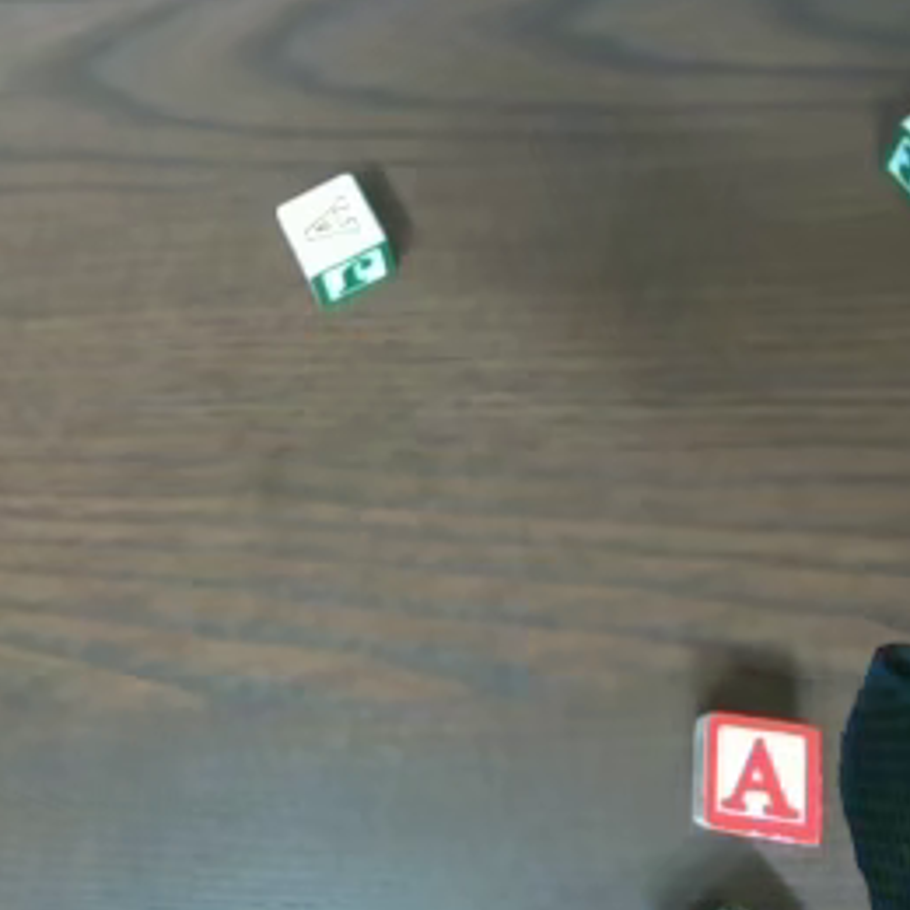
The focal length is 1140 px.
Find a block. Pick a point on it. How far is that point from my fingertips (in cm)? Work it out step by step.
Where the fingertips would meet: at (301, 701), depth ≈ 9.5 cm
Block: at (764, 778), depth ≈ 30.6 cm
Ahead = object depth - fingertip depth = 30.6 - 9.5 = 21.1 cm
Right of the fingertips ≈ 12.3 cm
Down from the fingertips ≈ 9.6 cm
Distance = √(ahead² + right² + down²) = √(21.1² + 12.3² + 9.6²) = 26.2 cm
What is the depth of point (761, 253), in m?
0.393
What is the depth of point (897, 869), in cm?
8.7
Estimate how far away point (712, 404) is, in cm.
37.6
